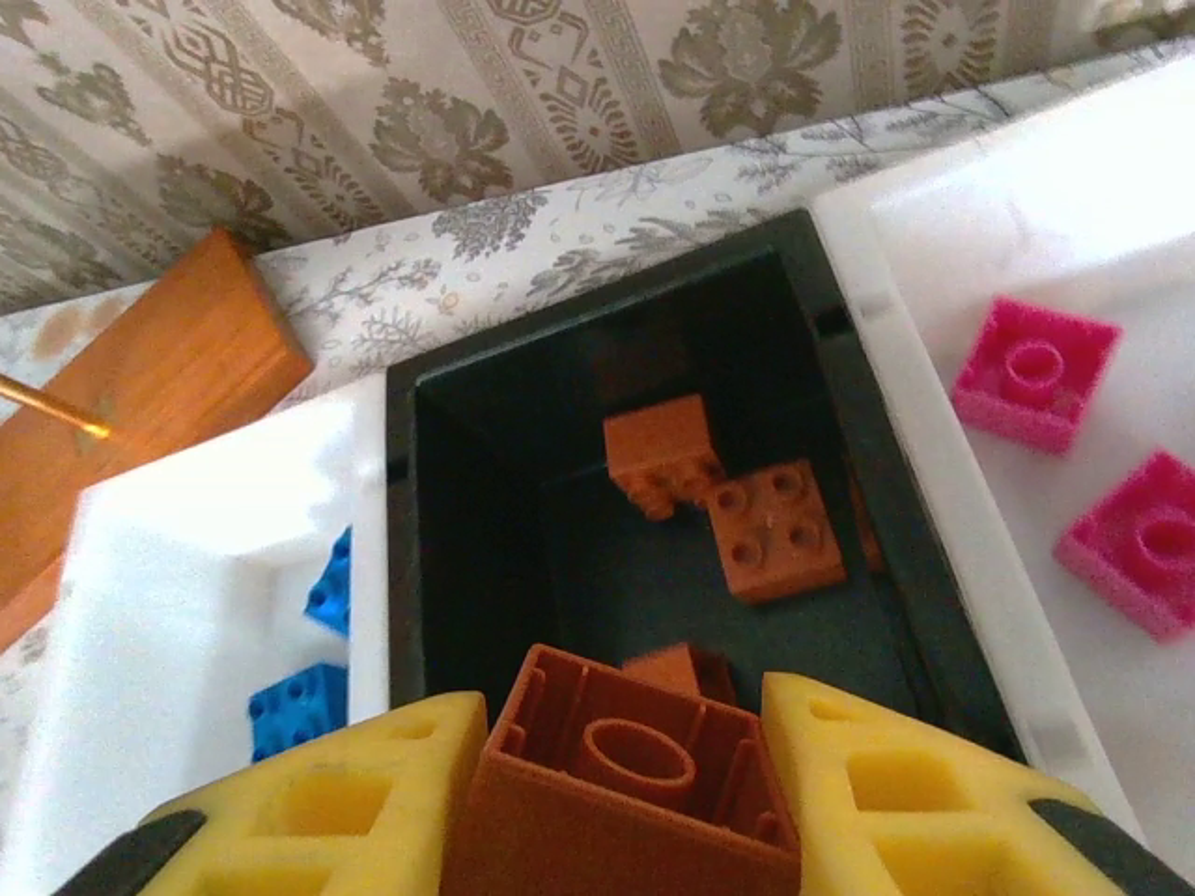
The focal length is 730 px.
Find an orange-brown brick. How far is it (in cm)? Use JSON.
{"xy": [691, 671], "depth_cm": 18.3}
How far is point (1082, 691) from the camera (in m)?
0.176
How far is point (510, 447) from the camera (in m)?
0.232
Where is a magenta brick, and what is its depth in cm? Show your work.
Pixel: (1031, 374)
Endpoints: (1004, 435), (1058, 312)
Size in pixels = sqrt((1058 - 1004)**2 + (435 - 312)**2) = 134 px
Actual size ~ 3.5 cm
Depth = focal length * actual size / size in pixels = 730 * 3.5 / 134 = 19.1 cm
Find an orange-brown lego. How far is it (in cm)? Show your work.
Pixel: (777, 549)
Endpoints: (758, 470), (790, 593)
Size in pixels = sqrt((790 - 758)**2 + (593 - 470)**2) = 127 px
Actual size ~ 3.5 cm
Depth = focal length * actual size / size in pixels = 730 * 3.5 / 127 = 20.1 cm
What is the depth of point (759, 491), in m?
0.207
